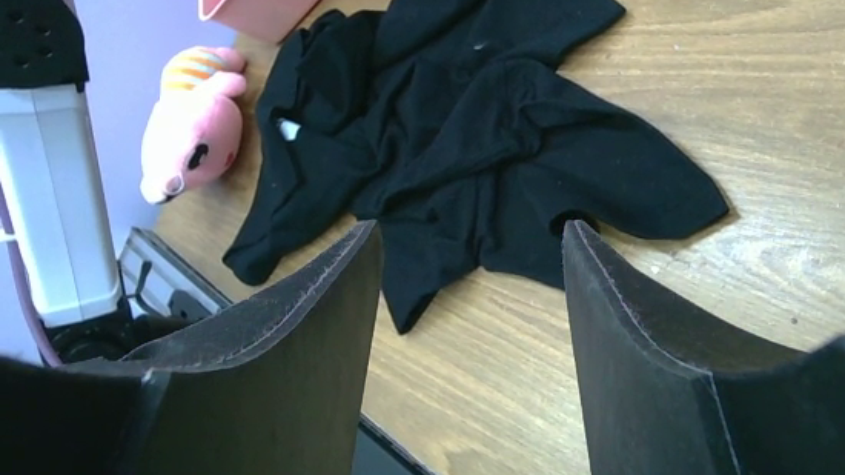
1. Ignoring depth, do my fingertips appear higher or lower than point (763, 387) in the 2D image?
The fingertips are higher in the 2D image.
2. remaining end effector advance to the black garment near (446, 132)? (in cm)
That'd be 18.8 cm.
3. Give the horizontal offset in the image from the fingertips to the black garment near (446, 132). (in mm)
That's 25 mm to the left.
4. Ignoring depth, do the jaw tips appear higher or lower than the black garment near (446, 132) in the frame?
The jaw tips are lower in the frame.
